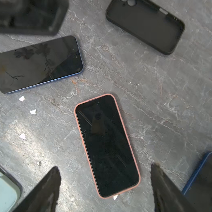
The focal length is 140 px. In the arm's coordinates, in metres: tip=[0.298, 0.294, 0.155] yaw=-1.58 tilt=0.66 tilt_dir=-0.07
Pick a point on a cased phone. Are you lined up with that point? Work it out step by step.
Cased phone: pixel (106, 146)
Spot straight below the gripper: (99, 146)
Gap right in the picture ~ 0.013 m
Gap up in the picture ~ 0.000 m
Picture right, in the arm's axes = (cos(yaw), sin(yaw)) = (cos(-1.58), sin(-1.58)) = (-0.009, -1.000)
Picture up, in the arm's axes = (-sin(yaw), cos(yaw)) = (1.000, -0.009)
Move = gap right * picture right + gap up * picture up = 0.013 * (-0.009, -1.000) + 0.000 * (1.000, -0.009) = (0.000, -0.013) m
Goal = tip + move = (0.298, 0.294) + (0.000, -0.013) = (0.298, 0.281) m
Length of the move = sqrt(0.000**2 + (-0.013)**2) = 0.013 m
Lined up (within 0.02 m)? 0.013 < 0.02, so yes
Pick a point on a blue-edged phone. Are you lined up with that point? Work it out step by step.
Blue-edged phone: pixel (39, 64)
Spot straight below the gripper: (99, 146)
Gap right in the picture ~ -0.105 m
Gap up in the picture ~ 0.131 m
Picture right, in the arm's axes = (cos(yaw), sin(yaw)) = (cos(-1.58), sin(-1.58)) = (-0.009, -1.000)
Picture up, in the arm's axes = (-sin(yaw), cos(yaw)) = (1.000, -0.009)
Move = gap right * picture right + gap up * picture up = -0.105 * (-0.009, -1.000) + 0.131 * (1.000, -0.009) = (0.132, 0.104) m
Goal = tip + move = (0.298, 0.294) + (0.132, 0.104) = (0.430, 0.398) m
Length of the move = sqrt(0.132**2 + 0.104**2) = 0.168 m
Lined up (within 0.02 m)? 0.168 >= 0.02, so no
